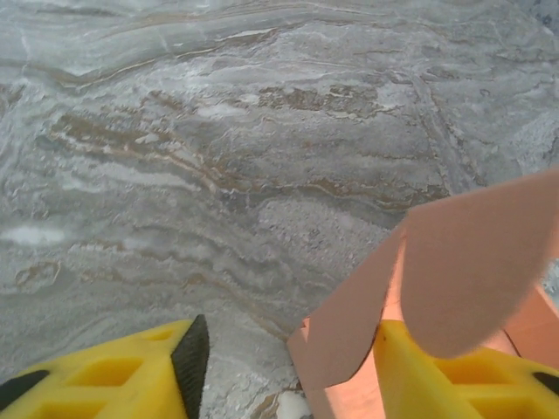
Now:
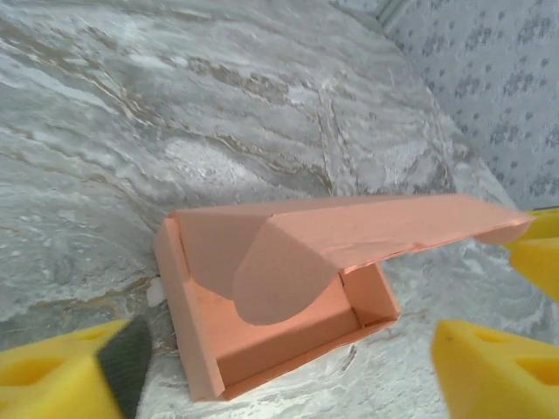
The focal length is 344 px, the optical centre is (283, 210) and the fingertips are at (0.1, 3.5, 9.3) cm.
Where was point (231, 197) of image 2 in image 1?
[344, 260]
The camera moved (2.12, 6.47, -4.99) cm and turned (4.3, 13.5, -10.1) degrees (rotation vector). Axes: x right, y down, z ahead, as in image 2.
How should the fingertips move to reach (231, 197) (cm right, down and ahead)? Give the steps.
Same point in image 1: (344, 260)
Lens distortion: small
Corrected for the turn = (344, 260) rotated by (-4.3, -13.5, 10.1) degrees = (251, 289)
Shift in y = 289 − 197 = 92 px
Pixels from centre = 289 − 210 = 79 px
Depth = (focal length × move down − pixels from centre × move ahead) / shift = (344 × 6.47 − 79 × (-4.99)) / 92 = (2225.68 − (-394.21)) / 92 = 2619.89 / 92 = 28.5 cm
Right of the camera = (x − centre x) × depth / focal length = (231 − 283) × 28.5 / 344 = -4.3 cm
Down from the camera = (y − centre y) × depth / focal length = (197 − 210) × 28.5 / 344 = -1.1 cm
Offset = (right, down, depth) − fingertips = (-4.3, -1.1, 28.5) − (0.1, 3.5, 9.3) = (-4.4, -4.6, 19.2) cm
Between the fingers? no
